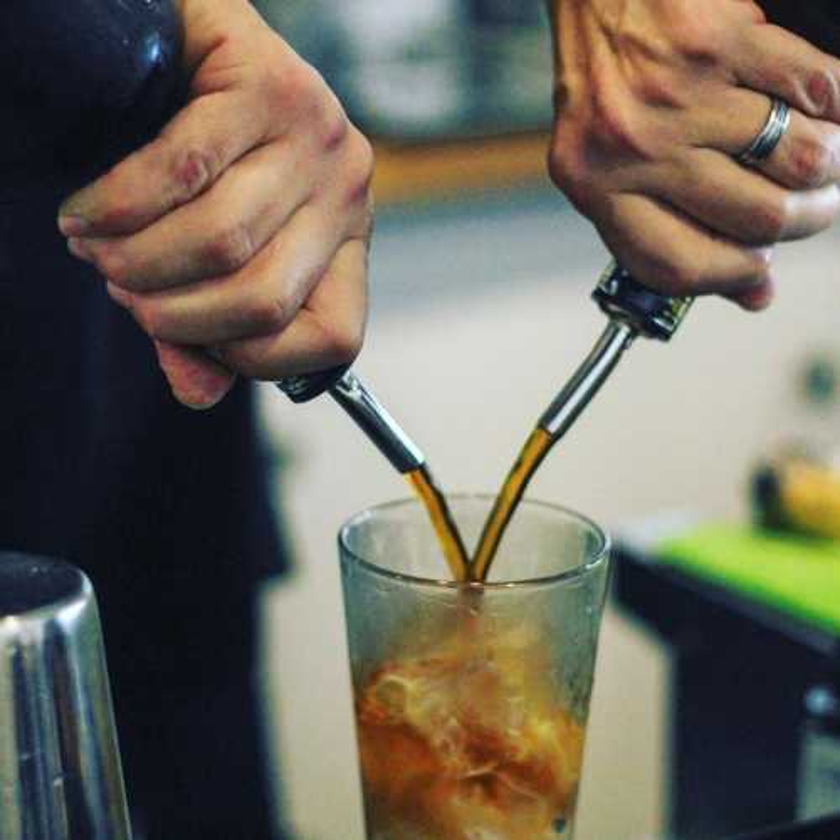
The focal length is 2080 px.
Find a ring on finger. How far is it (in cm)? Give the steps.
Position in the image: (766, 135)
Opposite edges: (746, 165), (787, 103)
Apparent size = sqrt((787 - 746)**2 + (165 - 103)**2) = 74 px
Real size ~ 2.3 cm
Depth = focal length * real size / apparent size = 2080 * 2.3 / 74 = 64.6 cm
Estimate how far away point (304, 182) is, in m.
0.59
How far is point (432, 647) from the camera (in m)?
0.57
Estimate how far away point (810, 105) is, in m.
0.66
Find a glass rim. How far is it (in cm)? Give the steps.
Position in the image: (483, 587)
Opposite edges: (338, 540), (610, 546)
Apparent size = sqrt((610 - 338)**2 + (546 - 540)**2) = 272 px
Real size ~ 7.6 cm
Depth = focal length * real size / apparent size = 2080 * 7.6 / 272 = 58.1 cm
